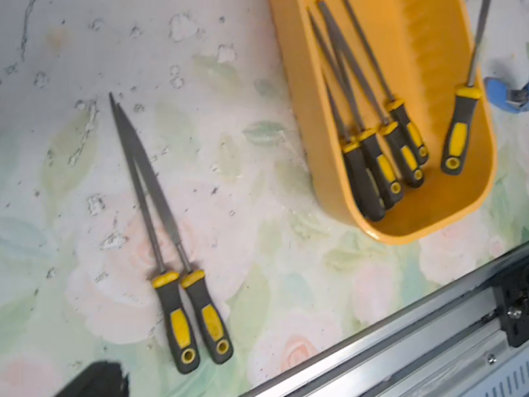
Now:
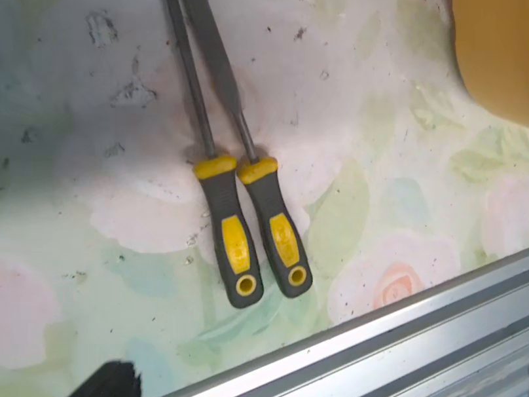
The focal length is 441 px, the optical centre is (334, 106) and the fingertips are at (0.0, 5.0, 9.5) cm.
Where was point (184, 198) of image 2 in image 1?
[146, 303]
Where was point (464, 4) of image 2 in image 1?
[312, 161]
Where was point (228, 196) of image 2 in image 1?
[174, 297]
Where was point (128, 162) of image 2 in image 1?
[110, 283]
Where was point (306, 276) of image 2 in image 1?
[228, 347]
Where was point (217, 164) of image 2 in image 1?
[166, 277]
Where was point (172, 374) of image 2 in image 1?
out of view
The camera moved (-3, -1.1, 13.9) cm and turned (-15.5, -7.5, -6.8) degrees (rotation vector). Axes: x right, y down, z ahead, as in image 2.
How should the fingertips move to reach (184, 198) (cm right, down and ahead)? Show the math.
In image 1: (146, 303)
Lens distortion: small, but non-square pixels can throw off triangulation
Depth ≈ 17.8 cm
Right of the camera ≈ -6.0 cm
Down from the camera ≈ 3.5 cm
From the fingertips = (right, down, depth) − fingertips = (-6.0, 3.5, 17.8) − (0.0, 5.0, 9.5) = (-6.0, -1.5, 8.3) cm
Between the fingers? no
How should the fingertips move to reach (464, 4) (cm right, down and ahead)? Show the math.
In image 1: (312, 161)
Lens distortion: small
Without the rotation = (312, 161) rotated by (15.5, 7.5, 6.8) degrees = (371, 42)
Disparity in x = 371 − 464 = -93 px
Pixels from centre = 371 − 334 = 37 px
Depth = (focal length × move right − pixels from centre × move ahead) / disparity = (441 × (-3) − 37 × 13.9) / (-93) = (-1323 − 514.3) / (-93) = -1837.3 / (-93) = 19.8 cm
Right of the camera ≈ 5.8 cm
Down from the camera ≈ -4.3 cm
From the fingertips = (right, down, depth) − fingertips = (5.8, -4.3, 19.8) − (0.0, 5.0, 9.5) = (5.8, -9.3, 10.3) cm
Between the fingers? no
